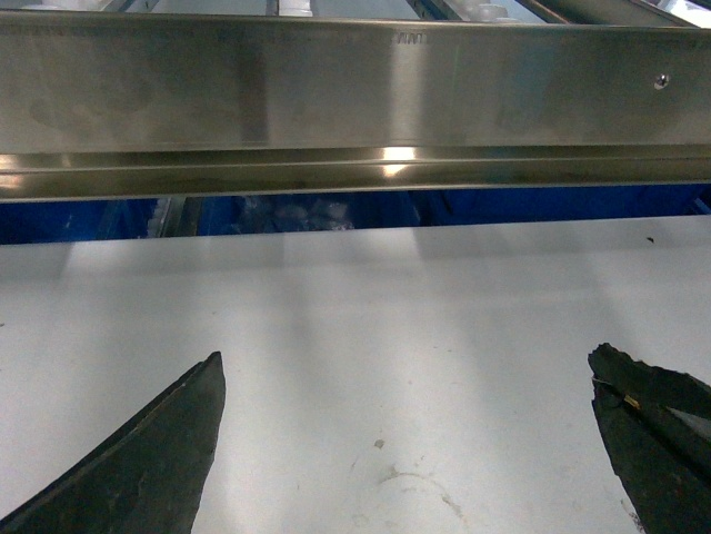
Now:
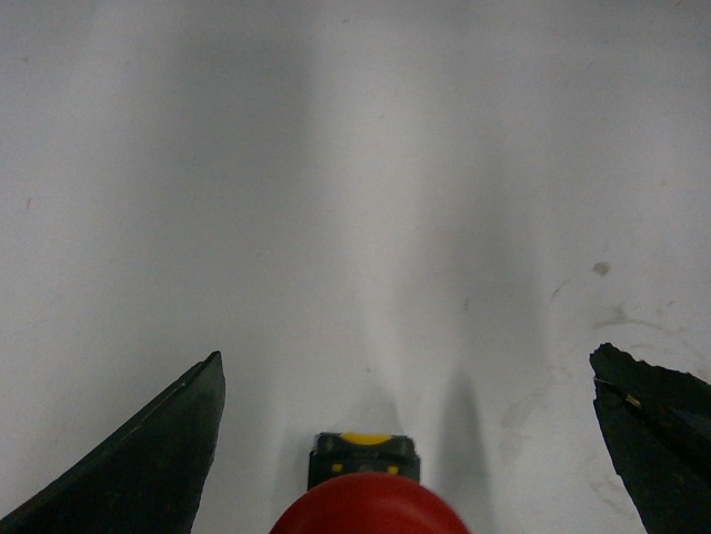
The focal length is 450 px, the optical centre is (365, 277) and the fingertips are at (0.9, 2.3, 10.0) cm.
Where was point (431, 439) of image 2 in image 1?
out of view
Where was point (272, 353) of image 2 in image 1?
out of view
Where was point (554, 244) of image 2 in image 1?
[349, 433]
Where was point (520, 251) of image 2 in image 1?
[329, 443]
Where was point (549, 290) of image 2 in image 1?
[348, 465]
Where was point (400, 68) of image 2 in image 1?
[250, 337]
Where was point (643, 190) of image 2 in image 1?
[398, 389]
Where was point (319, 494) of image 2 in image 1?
out of view
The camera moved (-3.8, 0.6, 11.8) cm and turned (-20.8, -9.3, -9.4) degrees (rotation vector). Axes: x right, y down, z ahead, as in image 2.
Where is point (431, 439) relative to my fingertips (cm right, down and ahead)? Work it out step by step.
Match in image 1: out of view, so can't triangulate
Depth ≈ 13.5 cm
Right of the camera = (x − centre x) × depth ÷ focal length = (431 − 365) × 13.5 ÷ 450 = 2.0 cm
Down from the camera = (y − centre y) × depth ÷ focal length = (439 − 277) × 13.5 ÷ 450 = 4.9 cm
From the fingertips = (right, down, depth) − fingertips = (2.0, 4.9, 13.5) − (0.9, 2.3, 10.0) = (1.1, 2.6, 3.5) cm
Between the fingers? no
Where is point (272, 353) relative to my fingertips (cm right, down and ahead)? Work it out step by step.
Match in image 1: out of view, so can't triangulate
Depth ≈ 14.2 cm
Right of the camera = (x − centre x) × depth ÷ focal length = (272 − 365) × 14.2 ÷ 450 = -2.9 cm
Down from the camera = (y − centre y) × depth ÷ focal length = (353 − 277) × 14.2 ÷ 450 = 2.4 cm
From the fingertips = (right, down, depth) − fingertips = (-2.9, 2.4, 14.2) − (0.9, 2.3, 10.0) = (-3.8, 0.1, 4.2) cm
Between the fingers? no
